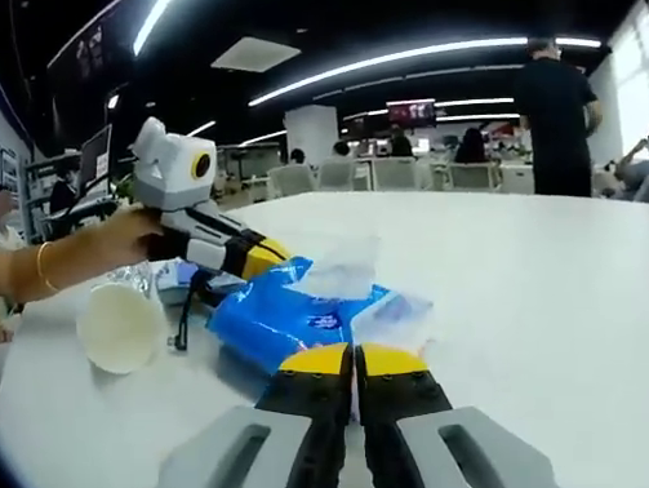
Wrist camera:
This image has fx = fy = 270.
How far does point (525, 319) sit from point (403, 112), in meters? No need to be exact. 3.48 m
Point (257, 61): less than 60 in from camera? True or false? False
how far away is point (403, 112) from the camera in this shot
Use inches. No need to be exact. 121 in
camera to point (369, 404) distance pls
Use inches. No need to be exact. 3 in
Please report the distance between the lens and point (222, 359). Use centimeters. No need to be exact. 19 cm
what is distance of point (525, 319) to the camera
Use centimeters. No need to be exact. 18 cm
